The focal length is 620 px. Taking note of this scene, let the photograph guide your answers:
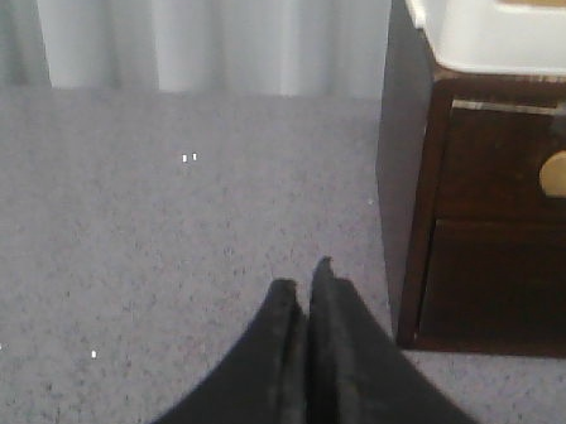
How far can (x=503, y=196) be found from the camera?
0.354 m

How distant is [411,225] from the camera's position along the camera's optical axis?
0.377m

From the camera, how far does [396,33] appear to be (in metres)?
0.504

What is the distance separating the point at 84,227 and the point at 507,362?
1.211 ft

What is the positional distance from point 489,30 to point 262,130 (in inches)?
17.20

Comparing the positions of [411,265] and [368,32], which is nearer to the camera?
[411,265]

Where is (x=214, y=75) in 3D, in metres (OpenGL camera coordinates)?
(-0.090, 0.179, -0.806)

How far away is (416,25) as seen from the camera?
38.8 centimetres

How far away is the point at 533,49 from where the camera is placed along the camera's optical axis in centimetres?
31.0

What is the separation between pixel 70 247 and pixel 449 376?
326 millimetres

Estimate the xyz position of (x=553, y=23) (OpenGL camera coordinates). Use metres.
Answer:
(0.136, 0.095, -0.303)

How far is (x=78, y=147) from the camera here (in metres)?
0.688

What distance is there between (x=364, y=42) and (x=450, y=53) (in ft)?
1.541

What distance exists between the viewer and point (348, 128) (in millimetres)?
732

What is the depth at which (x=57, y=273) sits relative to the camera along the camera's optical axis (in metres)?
0.514

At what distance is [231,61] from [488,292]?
508mm

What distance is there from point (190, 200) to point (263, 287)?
14.6 centimetres

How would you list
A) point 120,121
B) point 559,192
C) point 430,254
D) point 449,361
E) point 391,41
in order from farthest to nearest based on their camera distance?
point 120,121, point 391,41, point 449,361, point 430,254, point 559,192

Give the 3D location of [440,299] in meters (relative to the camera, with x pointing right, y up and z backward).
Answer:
(0.103, -0.057, -0.403)

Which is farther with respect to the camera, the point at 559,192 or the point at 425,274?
the point at 425,274

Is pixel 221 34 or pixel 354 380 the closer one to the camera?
pixel 354 380

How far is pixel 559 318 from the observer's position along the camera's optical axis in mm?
405

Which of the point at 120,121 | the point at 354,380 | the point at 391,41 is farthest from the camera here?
the point at 120,121
